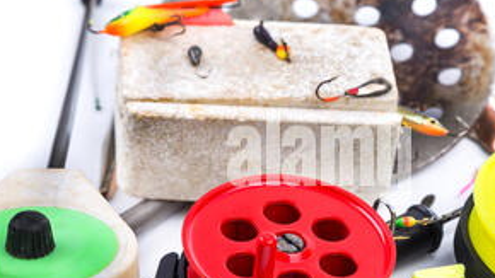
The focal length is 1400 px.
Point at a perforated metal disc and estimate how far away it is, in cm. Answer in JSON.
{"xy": [366, 0], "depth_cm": 53.9}
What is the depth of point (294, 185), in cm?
45.2
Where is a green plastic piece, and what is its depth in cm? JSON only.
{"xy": [28, 275], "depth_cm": 39.4}
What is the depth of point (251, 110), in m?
0.470
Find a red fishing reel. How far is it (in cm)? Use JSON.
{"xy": [287, 258], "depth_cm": 42.6}
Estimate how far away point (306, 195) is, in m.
0.449
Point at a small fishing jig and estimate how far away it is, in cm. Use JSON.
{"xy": [169, 16], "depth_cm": 50.1}
